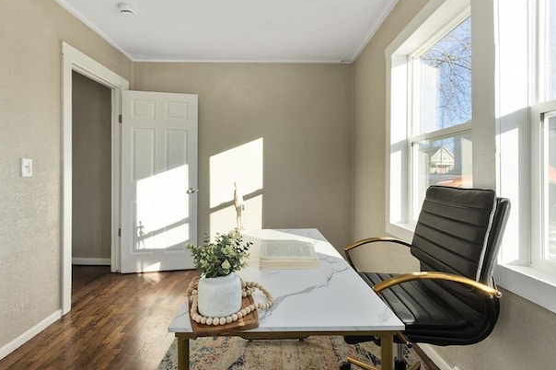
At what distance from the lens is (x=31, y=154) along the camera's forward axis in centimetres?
220

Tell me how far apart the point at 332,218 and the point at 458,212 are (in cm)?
246

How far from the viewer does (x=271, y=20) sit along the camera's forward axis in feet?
9.18

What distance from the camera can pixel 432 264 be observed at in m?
1.56

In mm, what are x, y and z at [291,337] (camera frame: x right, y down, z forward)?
(36, 411, 867)

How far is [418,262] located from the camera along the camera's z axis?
6.90 ft

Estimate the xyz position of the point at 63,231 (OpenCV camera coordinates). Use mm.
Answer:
(-1715, 372, 2537)

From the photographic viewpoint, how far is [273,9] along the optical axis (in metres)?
2.62

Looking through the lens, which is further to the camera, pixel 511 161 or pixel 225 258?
pixel 511 161

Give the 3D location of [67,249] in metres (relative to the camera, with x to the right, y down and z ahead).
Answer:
(-1.71, 0.53, 2.57)

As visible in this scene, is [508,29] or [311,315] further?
[508,29]

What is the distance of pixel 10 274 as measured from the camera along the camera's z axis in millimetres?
2036

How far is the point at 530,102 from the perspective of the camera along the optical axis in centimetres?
140

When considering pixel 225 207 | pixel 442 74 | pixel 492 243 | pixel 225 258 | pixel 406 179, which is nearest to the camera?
pixel 225 258

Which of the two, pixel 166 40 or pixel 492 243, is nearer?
pixel 492 243

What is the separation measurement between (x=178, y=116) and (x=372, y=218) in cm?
239

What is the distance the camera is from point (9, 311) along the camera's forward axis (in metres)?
2.03

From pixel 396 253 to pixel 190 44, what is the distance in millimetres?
2812

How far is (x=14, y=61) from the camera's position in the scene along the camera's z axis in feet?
6.70

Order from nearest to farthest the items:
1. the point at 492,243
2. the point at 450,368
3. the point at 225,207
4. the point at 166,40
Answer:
the point at 492,243
the point at 450,368
the point at 166,40
the point at 225,207

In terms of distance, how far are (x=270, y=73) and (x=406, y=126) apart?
1.87 metres

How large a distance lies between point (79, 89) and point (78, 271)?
2.18 metres

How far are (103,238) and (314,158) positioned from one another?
109 inches
